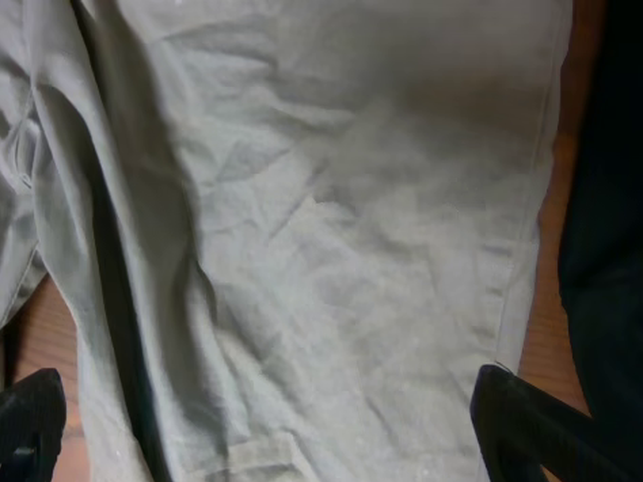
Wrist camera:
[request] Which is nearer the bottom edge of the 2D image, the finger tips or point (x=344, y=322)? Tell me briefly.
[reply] The finger tips are closer to the bottom edge than point (x=344, y=322).
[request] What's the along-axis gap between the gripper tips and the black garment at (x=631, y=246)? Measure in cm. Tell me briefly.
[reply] 10.5 cm more.
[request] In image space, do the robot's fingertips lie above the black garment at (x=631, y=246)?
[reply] No.
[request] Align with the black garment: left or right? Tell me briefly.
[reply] Right.
